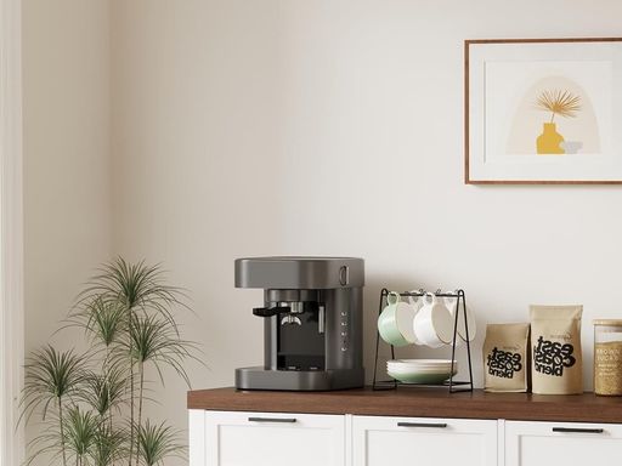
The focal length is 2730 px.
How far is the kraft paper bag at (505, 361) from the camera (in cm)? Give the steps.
Edges: (505, 323), (505, 392)
Actual span ≈ 19.3 cm
Span in pixels = 392 − 323 = 69 px
Distance = focal length × actual span / span in pixels = 2730 × 19.3 / 69 = 763.6 cm
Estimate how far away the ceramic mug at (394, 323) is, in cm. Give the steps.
Edges: (396, 293), (396, 347)
Actual span ≈ 15.2 cm
Span in pixels = 347 − 293 = 54 px
Distance = focal length × actual span / span in pixels = 2730 × 15.2 / 54 = 768.4 cm
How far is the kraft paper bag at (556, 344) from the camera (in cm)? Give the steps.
Edges: (555, 305), (556, 395)
Actual span ≈ 24.5 cm
Span in pixels = √((556 − 555)² + (395 − 305)²) = 90 px
Distance = focal length × actual span / span in pixels = 2730 × 24.5 / 90 = 743.2 cm
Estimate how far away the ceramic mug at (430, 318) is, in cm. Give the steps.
Edges: (433, 294), (433, 348)
Actual span ≈ 15.0 cm
Span in pixels = 348 − 294 = 54 px
Distance = focal length × actual span / span in pixels = 2730 × 15.0 / 54 = 758.3 cm
